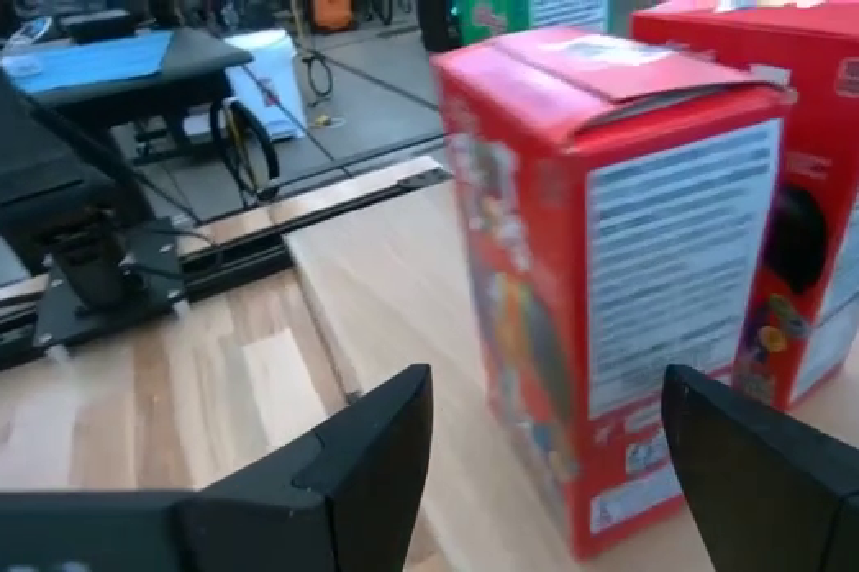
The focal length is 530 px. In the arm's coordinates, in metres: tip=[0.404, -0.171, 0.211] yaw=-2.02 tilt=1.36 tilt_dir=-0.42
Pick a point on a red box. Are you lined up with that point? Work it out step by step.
Red box: at (613, 136)
Going straight down, the gripper lands at: (550, 389)
Error right in the image ≈ 0.013 m
Error up in the image ≈ 0.001 m
Image right, in the arm's axes = (cos(yaw), sin(yaw)) = (cos(-2.02), sin(-2.02)) = (-0.434, -0.901)
Image up, in the arm's axes = (-sin(yaw), cos(yaw)) = (0.901, -0.434)
Move = error right * image right + error up * image up = 0.013 * (-0.434, -0.901) + 0.001 * (0.901, -0.434) = (-0.005, -0.012) m
Goal = tip + move = (0.404, -0.171) + (-0.005, -0.012) = (0.399, -0.183) m
Length of the move = sqrt((-0.005)^2 + (-0.012)^2) = 0.013 m
Lined up (within 0.02 m)? 0.013 < 0.02, so yes
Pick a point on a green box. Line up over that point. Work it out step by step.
Green box: at (479, 23)
Going straight down, the gripper lands at: (550, 389)
Error right in the image ≈ -0.015 m
Error up in the image ≈ 0.202 m
Image right, in the arm's axes = (cos(yaw), sin(yaw)) = (cos(-2.02), sin(-2.02)) = (-0.434, -0.901)
Image up, in the arm's axes = (-sin(yaw), cos(yaw)) = (0.901, -0.434)
Move = error right * image right + error up * image up = -0.015 * (-0.434, -0.901) + 0.202 * (0.901, -0.434) = (0.189, -0.074) m
Goal = tip + move = (0.404, -0.171) + (0.189, -0.074) = (0.593, -0.245) m
Length of the move = sqrt(0.189^2 + (-0.074)^2) = 0.203 m
Lined up before the move (within 0.02 m)? 0.203 >= 0.02, so no
